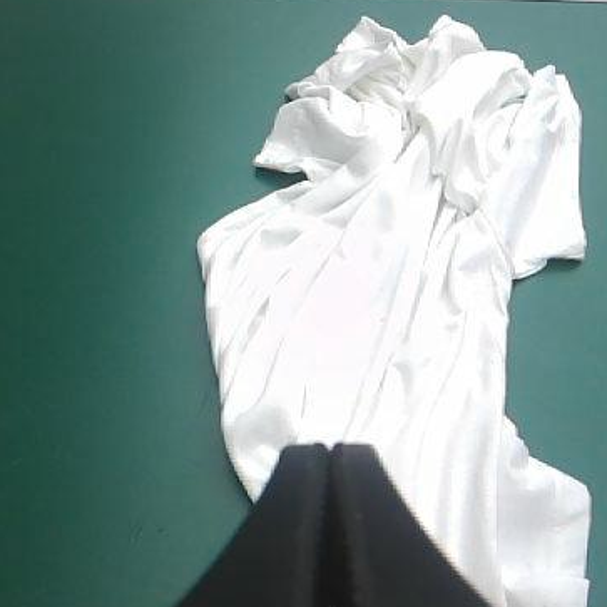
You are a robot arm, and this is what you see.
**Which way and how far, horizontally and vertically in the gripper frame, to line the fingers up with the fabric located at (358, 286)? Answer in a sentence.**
In the gripper's frame, pointing the fingers straight at the fabric located at (358, 286) calls for a shift of 2.6 centimetres to the right and 11.9 centimetres down.

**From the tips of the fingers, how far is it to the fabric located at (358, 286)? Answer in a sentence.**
The fabric located at (358, 286) is located 42.1 centimetres from the end effector's fingertips.

